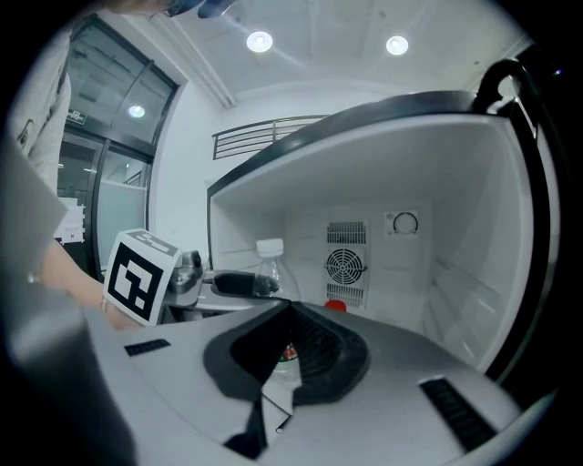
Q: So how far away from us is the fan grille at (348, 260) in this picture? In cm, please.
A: Around 28.0 cm
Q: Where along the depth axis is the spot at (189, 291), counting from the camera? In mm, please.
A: Around 111 mm
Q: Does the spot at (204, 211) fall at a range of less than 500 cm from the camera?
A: Yes
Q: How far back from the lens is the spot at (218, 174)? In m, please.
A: Around 2.688 m
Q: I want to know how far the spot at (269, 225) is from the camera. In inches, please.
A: Around 13.8 in
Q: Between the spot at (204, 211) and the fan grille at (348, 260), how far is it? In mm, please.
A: Around 3405 mm
